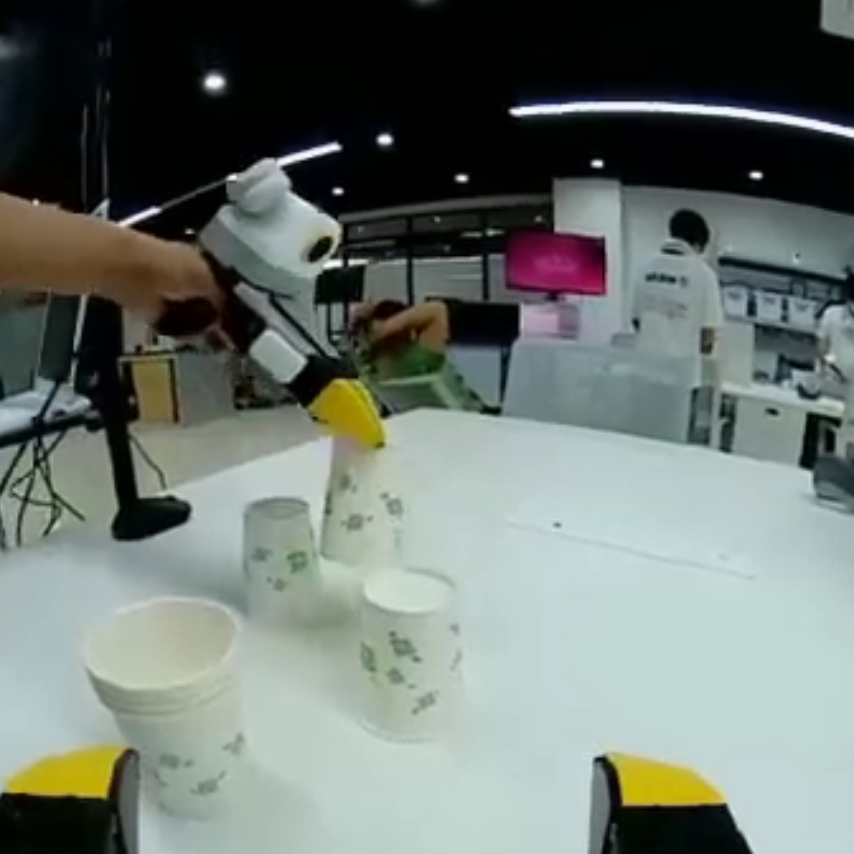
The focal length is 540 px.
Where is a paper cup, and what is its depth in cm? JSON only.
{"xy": [283, 552], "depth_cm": 40.2}
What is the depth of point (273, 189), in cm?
29.1
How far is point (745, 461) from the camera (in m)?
0.886
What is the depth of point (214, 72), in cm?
256.1
